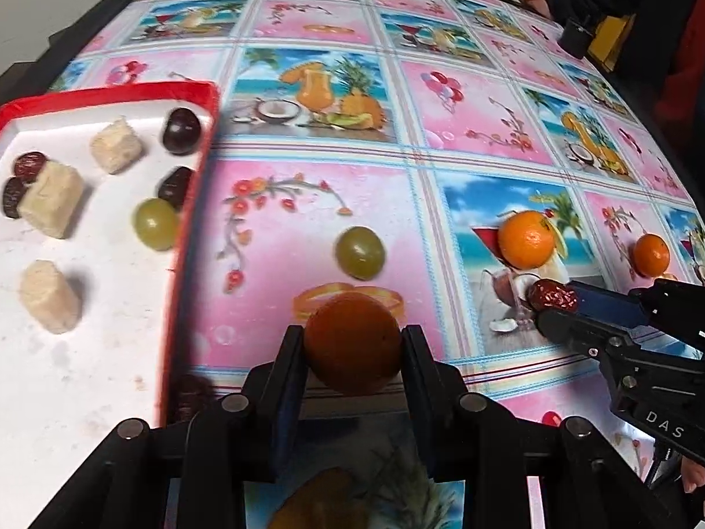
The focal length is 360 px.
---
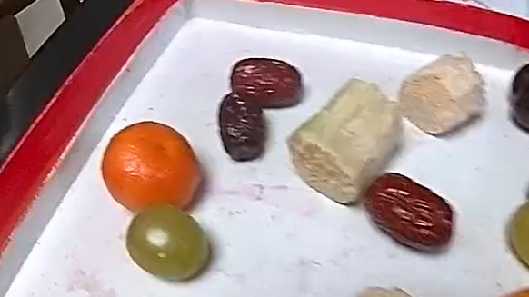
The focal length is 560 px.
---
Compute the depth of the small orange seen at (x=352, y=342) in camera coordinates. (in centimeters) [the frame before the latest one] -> That's 10.3 cm.
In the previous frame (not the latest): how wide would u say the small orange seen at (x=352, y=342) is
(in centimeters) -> Just about 3.0 cm.
